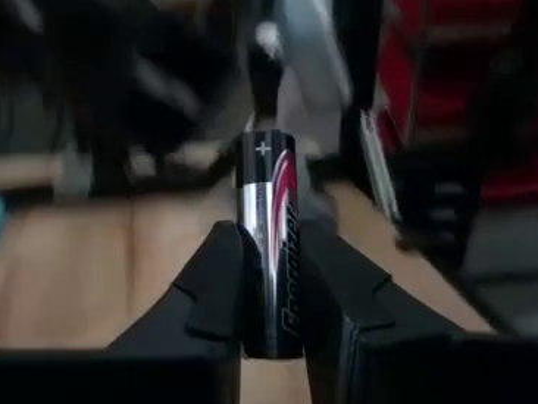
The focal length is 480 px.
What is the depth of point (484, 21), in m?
1.474
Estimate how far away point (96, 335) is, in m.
0.445
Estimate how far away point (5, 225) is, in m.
0.638
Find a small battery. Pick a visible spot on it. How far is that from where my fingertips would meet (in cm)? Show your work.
Where the fingertips would meet: at (254, 246), depth ≈ 11.0 cm
Small battery: at (268, 197), depth ≈ 10.0 cm
Ahead = object depth - fingertip depth = 10.0 - 11.0 = -1.0 cm
Right of the fingertips ≈ 0.2 cm
Down from the fingertips ≈ -1.2 cm
Distance = sqrt(ahead^2 + right^2 + down^2) = sqrt((-1.0)^2 + 0.2^2 + (-1.2)^2) = 1.6 cm
